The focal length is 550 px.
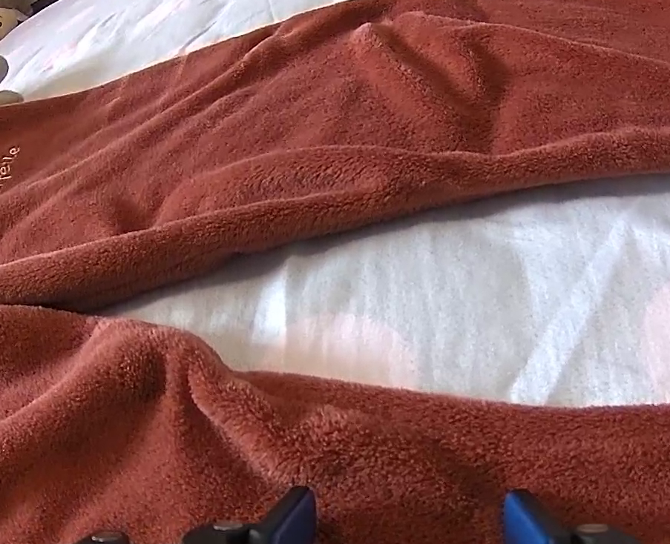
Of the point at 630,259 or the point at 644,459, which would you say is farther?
the point at 630,259

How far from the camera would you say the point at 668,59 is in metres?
0.26

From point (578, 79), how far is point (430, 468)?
0.22m

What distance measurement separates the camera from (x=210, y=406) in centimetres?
18.2

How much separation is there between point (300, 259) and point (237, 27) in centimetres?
31.5

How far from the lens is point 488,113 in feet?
0.88

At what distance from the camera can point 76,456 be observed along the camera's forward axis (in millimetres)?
193

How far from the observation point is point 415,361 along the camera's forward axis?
0.20 meters

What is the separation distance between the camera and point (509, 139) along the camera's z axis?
251 mm

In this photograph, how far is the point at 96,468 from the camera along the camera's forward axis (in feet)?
0.62

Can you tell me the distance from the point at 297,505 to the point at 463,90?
23.6 centimetres

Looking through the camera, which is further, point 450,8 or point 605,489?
point 450,8

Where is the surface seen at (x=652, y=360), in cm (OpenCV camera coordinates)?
(10.9, 2.8, 16.9)

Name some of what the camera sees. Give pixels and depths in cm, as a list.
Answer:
- rust-red fleece trousers (348, 115): 29.1 cm

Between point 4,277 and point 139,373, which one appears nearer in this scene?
point 139,373

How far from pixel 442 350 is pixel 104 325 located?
0.14 meters

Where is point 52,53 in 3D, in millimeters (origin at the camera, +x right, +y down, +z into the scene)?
(-383, -305, 641)

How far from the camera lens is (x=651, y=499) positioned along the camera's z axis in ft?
0.39
